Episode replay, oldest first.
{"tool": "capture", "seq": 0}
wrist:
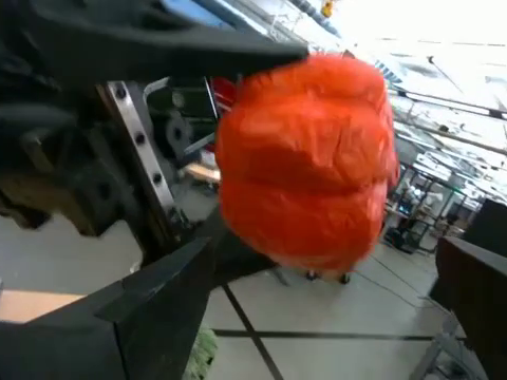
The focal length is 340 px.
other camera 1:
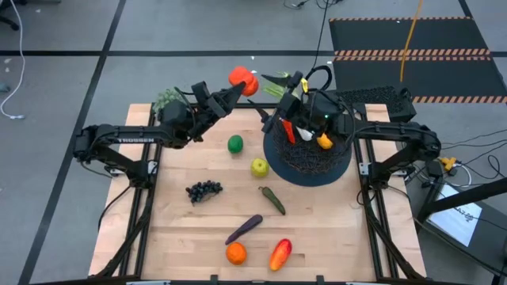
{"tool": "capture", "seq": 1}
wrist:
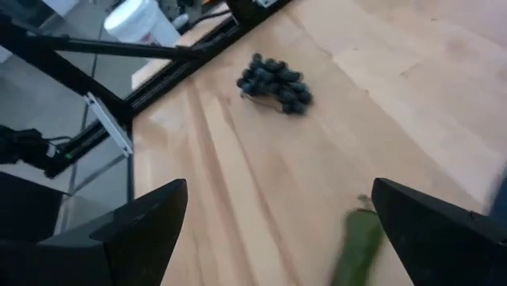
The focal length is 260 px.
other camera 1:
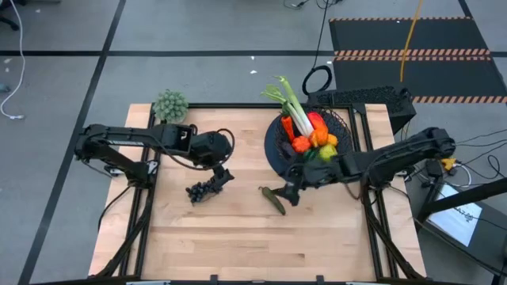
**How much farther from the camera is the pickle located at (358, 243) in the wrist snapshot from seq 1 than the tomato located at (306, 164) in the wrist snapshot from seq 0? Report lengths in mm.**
132 mm.

